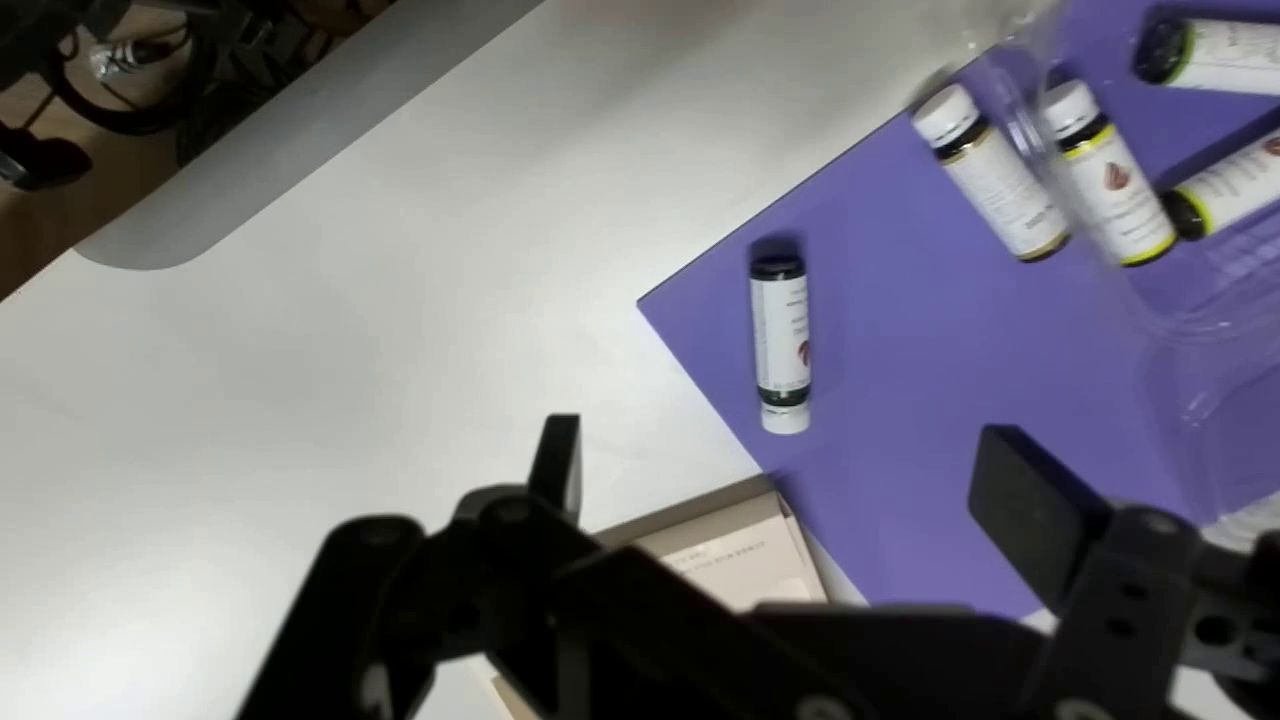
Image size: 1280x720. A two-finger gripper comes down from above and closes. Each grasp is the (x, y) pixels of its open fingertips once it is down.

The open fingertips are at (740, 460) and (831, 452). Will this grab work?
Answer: No

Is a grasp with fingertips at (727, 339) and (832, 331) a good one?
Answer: Yes

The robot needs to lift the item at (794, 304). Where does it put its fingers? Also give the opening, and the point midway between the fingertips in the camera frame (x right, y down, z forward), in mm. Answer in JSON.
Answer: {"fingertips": [[732, 349], [828, 339]], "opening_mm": 44, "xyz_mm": [63, -9, 339]}

